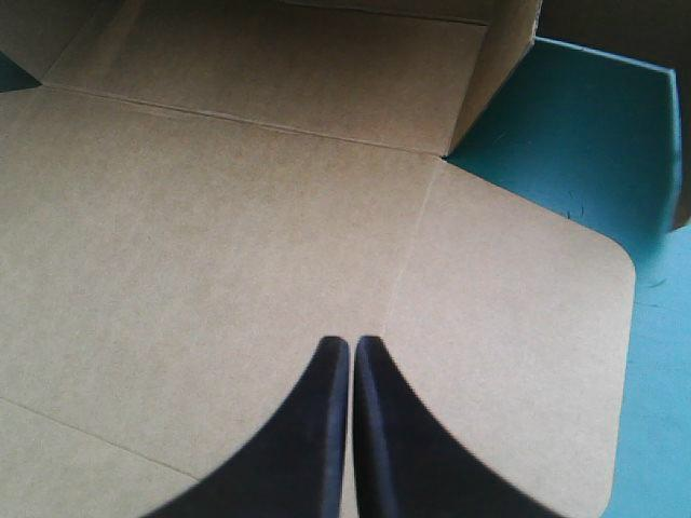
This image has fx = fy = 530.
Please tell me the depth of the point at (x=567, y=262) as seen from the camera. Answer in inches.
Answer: ~9.6in
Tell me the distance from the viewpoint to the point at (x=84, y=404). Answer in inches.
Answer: ~9.6in
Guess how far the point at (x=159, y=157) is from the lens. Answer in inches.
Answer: ~12.1in
